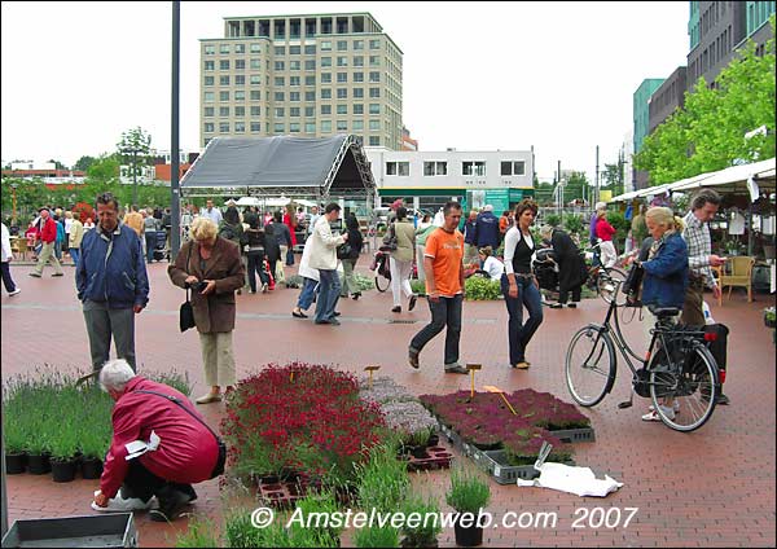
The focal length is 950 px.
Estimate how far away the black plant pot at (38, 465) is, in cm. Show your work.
Endpoints: (27, 463), (50, 463)
Real size ≈ 16.5 cm
Size in the image = 50 − 27 = 23 px
Depth = focal length × real size / size in the image = 950 × 16.5 / 23 = 681.5 cm
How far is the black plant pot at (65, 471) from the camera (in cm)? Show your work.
Endpoints: (51, 470), (77, 470)
Real size ≈ 17.9 cm
Size in the image = 77 − 51 = 26 px
Depth = focal length × real size / size in the image = 950 × 17.9 / 26 = 654.0 cm
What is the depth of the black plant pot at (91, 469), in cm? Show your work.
Endpoints: (91, 456), (91, 479)
Real size ≈ 15.9 cm
Size in the image = 479 − 456 = 23 px
Depth = focal length × real size / size in the image = 950 × 15.9 / 23 = 656.7 cm
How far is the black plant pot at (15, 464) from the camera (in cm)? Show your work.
Endpoints: (16, 452), (16, 474)
Real size ≈ 15.8 cm
Size in the image = 474 − 452 = 22 px
Depth = focal length × real size / size in the image = 950 × 15.8 / 22 = 682.3 cm
